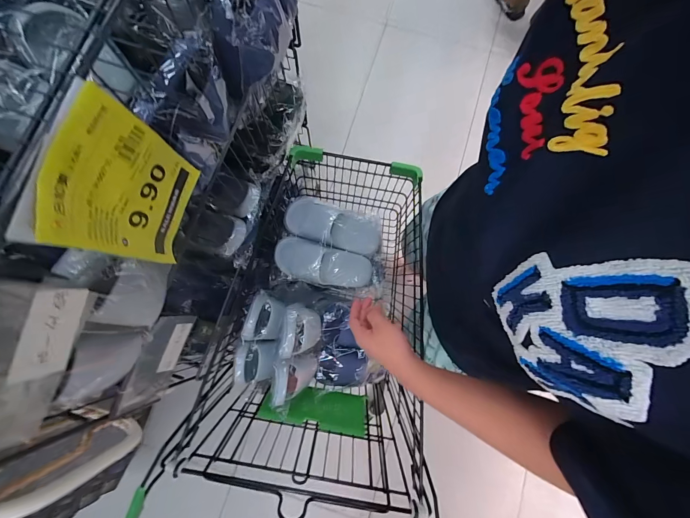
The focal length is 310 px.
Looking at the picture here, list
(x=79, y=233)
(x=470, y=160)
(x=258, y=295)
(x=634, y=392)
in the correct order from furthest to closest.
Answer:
(x=470, y=160), (x=258, y=295), (x=79, y=233), (x=634, y=392)

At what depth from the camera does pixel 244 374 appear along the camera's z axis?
0.749 metres

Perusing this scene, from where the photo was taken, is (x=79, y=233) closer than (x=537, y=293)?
No

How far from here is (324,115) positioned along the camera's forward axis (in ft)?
6.704

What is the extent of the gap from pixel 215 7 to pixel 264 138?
0.319m

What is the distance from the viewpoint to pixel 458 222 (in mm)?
382

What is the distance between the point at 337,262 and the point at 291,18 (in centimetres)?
51.9

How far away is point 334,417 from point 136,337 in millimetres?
505

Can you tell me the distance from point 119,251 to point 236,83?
0.355 meters

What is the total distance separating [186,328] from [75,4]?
0.520m

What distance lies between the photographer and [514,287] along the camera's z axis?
0.274 metres

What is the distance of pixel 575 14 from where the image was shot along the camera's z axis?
0.225 meters

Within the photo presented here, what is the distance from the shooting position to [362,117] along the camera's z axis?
80.15 inches

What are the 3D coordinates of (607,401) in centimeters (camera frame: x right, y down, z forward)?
(16.6, 9.0, 19.8)

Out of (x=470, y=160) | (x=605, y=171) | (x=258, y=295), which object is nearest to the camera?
(x=605, y=171)

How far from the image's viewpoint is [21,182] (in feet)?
0.798

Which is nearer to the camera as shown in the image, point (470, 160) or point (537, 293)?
point (537, 293)

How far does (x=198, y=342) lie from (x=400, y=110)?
6.126ft

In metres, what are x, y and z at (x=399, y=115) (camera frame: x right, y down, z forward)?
(0.359, -0.945, 2.069)

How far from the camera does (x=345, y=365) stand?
2.716 feet

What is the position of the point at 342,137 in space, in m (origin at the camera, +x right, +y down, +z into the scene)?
(-0.018, -0.847, 2.172)

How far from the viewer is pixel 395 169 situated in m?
0.814

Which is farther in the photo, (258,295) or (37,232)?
(258,295)
